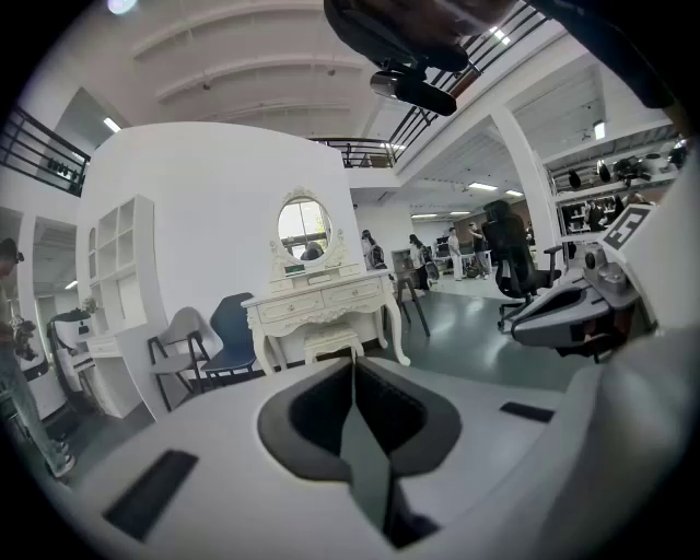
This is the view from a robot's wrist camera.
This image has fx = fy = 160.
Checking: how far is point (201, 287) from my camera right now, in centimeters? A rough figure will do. 80 centimeters
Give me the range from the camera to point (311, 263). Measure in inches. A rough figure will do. 38 inches
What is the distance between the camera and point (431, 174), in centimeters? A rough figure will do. 219 centimeters
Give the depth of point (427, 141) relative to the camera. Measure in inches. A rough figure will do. 61 inches
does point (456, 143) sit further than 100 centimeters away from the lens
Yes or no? yes
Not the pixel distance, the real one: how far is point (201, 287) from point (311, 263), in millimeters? 701 millimeters
